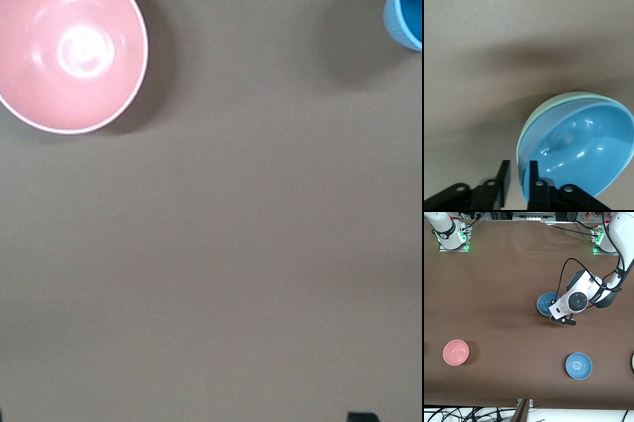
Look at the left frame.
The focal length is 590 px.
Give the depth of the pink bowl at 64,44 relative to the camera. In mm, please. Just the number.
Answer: 500
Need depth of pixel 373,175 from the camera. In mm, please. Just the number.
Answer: 514
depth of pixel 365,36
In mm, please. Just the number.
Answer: 490
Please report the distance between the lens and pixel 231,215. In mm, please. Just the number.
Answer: 532
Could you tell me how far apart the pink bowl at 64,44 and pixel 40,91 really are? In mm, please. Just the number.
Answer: 45
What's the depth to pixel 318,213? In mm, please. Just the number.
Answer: 525
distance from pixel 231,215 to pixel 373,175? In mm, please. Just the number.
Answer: 131
